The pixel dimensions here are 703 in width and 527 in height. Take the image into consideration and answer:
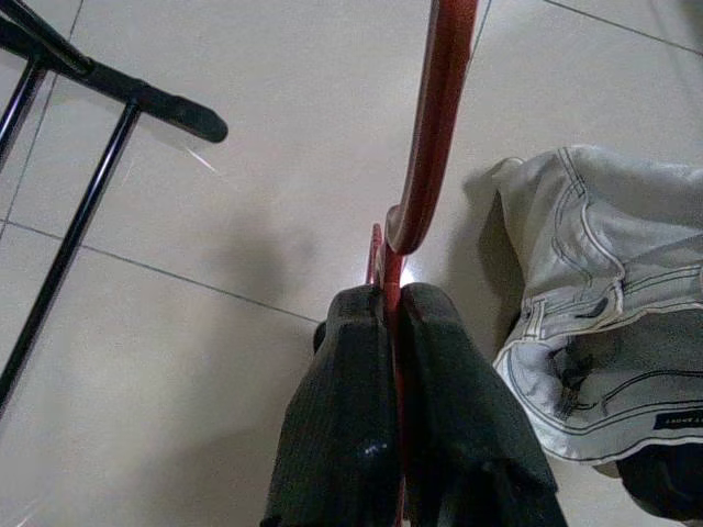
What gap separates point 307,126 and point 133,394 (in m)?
0.458

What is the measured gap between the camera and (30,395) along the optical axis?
0.630 meters

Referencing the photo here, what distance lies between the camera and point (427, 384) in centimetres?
6.6

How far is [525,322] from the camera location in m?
0.402

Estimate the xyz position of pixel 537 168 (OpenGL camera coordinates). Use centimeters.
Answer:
(19.9, 10.2, -48.4)

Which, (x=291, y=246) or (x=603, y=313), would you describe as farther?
(x=291, y=246)

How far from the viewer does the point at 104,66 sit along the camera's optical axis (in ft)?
2.049

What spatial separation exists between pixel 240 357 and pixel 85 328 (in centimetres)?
22.2

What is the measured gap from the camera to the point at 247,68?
62.6 cm

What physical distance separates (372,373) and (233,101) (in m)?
0.635

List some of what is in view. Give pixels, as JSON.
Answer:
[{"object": "red hanger", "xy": [431, 121]}]

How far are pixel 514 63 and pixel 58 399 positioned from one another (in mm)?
810

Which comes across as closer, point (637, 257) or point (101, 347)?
point (637, 257)

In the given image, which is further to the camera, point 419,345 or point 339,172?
point 339,172

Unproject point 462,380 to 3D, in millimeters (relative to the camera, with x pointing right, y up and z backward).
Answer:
(16, -17, -65)

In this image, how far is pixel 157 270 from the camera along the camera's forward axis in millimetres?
638

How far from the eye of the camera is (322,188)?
63.0 cm

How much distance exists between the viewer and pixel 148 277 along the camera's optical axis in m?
0.633
